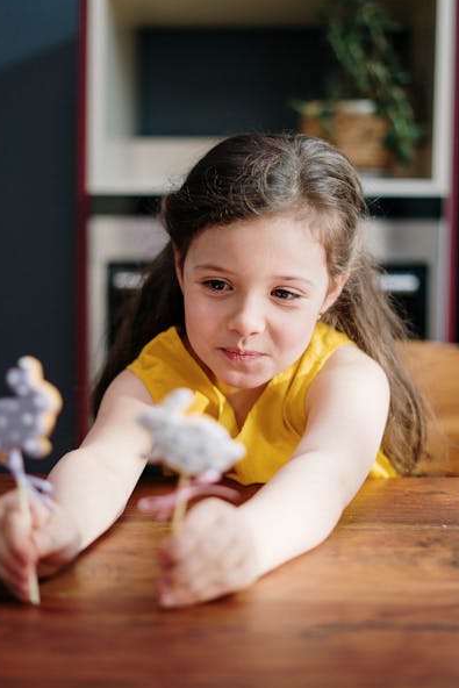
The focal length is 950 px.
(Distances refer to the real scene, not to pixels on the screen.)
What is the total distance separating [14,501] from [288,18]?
229 centimetres

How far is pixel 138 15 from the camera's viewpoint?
2.66 metres

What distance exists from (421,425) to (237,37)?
191 centimetres

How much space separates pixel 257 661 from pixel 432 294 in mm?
1861

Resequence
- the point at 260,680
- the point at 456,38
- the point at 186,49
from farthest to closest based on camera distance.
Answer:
the point at 186,49 → the point at 456,38 → the point at 260,680

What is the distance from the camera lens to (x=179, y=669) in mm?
547

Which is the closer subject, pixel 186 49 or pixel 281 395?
pixel 281 395

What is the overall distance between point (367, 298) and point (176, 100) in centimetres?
178

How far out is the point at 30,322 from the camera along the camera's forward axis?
3.01m

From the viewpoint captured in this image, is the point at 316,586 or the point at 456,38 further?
the point at 456,38

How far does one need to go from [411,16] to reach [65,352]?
142cm

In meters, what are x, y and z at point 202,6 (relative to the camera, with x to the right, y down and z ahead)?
(-0.07, -0.91, 2.57)

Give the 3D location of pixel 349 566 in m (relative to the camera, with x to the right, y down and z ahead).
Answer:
(0.09, 0.17, 0.74)

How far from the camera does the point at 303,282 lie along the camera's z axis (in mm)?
1009

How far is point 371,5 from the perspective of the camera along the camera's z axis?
2.31m

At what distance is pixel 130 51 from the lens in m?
2.76

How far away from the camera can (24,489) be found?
675mm

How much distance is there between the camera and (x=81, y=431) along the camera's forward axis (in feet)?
7.62

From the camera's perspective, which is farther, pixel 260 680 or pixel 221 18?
pixel 221 18

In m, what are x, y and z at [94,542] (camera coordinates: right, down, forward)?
(-0.11, 0.17, 0.79)

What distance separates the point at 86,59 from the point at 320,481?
5.69 feet

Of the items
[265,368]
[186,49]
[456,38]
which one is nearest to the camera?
[265,368]

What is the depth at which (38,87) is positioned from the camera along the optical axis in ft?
9.67
